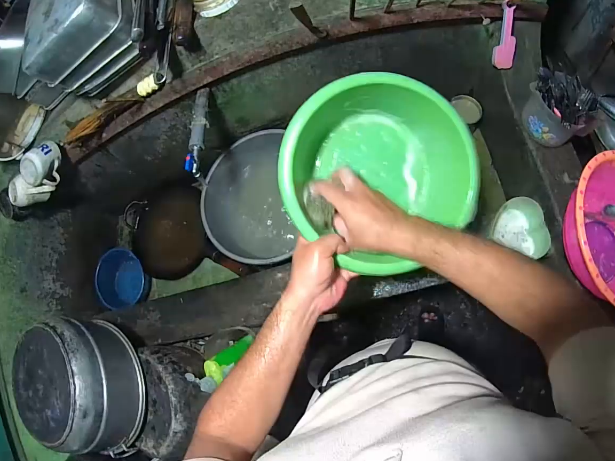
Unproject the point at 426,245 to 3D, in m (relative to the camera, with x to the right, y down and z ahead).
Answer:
(0.140, 0.016, 0.368)

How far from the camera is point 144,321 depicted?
2.802 ft

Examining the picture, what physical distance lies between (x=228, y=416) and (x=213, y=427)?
0.083 ft

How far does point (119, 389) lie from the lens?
60.7 centimetres

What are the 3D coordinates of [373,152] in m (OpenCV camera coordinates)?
(0.102, -0.125, 0.508)

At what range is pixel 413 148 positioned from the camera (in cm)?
51.5

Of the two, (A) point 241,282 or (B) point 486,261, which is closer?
(B) point 486,261

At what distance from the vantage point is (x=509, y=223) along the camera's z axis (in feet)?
2.14

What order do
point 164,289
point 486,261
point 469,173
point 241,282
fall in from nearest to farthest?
point 486,261 < point 469,173 < point 241,282 < point 164,289

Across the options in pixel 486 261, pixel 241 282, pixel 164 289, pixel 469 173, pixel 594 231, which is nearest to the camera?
pixel 486 261

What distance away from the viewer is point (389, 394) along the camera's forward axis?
300 millimetres

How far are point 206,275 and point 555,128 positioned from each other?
1.11 meters

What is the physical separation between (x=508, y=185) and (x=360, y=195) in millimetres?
675

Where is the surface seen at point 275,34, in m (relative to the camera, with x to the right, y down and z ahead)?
(-0.074, -0.406, 0.587)

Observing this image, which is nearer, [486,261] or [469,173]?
[486,261]

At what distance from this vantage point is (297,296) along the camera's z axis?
1.306ft

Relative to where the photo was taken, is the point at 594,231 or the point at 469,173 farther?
the point at 594,231

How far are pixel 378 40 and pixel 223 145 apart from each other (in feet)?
1.72

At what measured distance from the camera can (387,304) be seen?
1.44m

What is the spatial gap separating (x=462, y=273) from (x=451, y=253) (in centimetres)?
2.6

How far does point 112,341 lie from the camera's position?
0.68m

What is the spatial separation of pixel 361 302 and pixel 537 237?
36.60 inches

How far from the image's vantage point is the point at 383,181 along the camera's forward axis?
1.695ft
